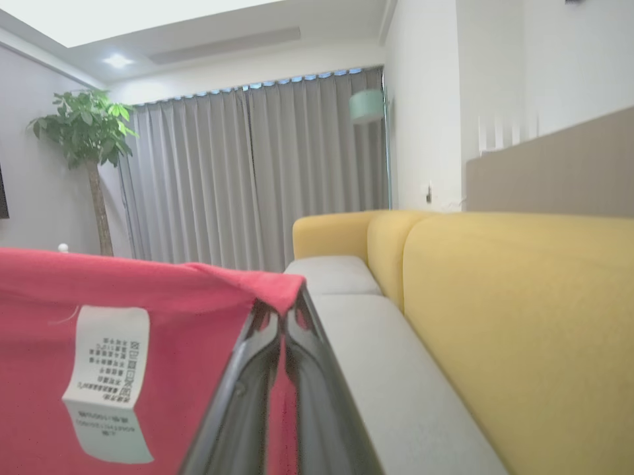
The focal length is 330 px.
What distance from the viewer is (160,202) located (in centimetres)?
362.6

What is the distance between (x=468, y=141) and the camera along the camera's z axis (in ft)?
5.052

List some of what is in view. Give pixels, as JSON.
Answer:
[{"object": "care label", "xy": [111, 370]}]

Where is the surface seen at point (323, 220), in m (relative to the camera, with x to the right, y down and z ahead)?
(0.050, -0.133, 2.679)

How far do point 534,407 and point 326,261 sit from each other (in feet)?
5.905

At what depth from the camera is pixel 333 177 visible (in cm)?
352.0

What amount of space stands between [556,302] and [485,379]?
0.813 feet

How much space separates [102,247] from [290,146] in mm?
2162

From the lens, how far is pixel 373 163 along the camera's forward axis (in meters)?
3.503

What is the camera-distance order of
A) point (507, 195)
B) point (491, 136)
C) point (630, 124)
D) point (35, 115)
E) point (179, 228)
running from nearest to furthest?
point (630, 124) < point (507, 195) < point (491, 136) < point (35, 115) < point (179, 228)

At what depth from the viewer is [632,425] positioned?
325 mm

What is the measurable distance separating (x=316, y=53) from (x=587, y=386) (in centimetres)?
365.9

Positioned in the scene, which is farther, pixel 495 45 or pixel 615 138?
pixel 495 45

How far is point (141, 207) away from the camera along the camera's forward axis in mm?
3639

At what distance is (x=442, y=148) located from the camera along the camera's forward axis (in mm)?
1808

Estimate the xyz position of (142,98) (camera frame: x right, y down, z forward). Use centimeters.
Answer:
(-193.9, -155.1, 351.7)

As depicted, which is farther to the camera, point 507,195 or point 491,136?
point 491,136

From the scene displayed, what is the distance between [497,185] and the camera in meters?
1.284
